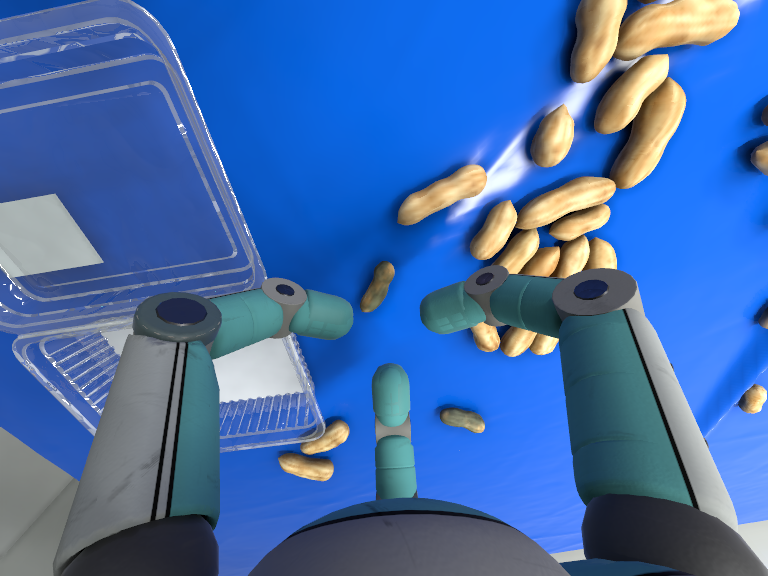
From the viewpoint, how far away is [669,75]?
0.148 m

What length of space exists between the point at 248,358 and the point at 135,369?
16.9cm

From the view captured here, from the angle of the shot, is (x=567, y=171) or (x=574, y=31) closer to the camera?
(x=574, y=31)

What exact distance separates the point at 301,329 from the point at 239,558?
19.02 inches

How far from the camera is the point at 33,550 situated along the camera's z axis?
0.739 meters

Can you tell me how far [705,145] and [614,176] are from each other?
5.8cm

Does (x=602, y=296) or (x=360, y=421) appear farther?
(x=360, y=421)

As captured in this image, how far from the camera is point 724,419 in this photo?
0.918 ft

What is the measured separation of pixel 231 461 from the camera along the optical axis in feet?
0.959

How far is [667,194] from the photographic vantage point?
177mm

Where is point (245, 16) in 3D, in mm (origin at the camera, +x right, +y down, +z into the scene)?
(-66, -129, 133)

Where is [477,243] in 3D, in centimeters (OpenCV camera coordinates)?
(5.8, -2.8, 17.5)

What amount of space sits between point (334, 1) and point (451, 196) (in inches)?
4.20

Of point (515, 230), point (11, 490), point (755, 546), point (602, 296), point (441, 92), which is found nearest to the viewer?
point (602, 296)

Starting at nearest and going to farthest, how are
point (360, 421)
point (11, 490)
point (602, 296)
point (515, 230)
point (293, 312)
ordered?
point (602, 296) → point (293, 312) → point (515, 230) → point (360, 421) → point (11, 490)

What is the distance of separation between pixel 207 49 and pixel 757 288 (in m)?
0.392

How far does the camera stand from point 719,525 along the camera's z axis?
4.3 centimetres

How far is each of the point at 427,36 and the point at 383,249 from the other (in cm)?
11.2

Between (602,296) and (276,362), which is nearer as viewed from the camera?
(602,296)

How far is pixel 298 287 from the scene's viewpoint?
5.09 inches

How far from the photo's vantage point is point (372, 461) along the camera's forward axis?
0.297 meters

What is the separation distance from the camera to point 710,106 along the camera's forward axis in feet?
0.509

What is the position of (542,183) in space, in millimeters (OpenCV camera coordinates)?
(97, -64, 171)
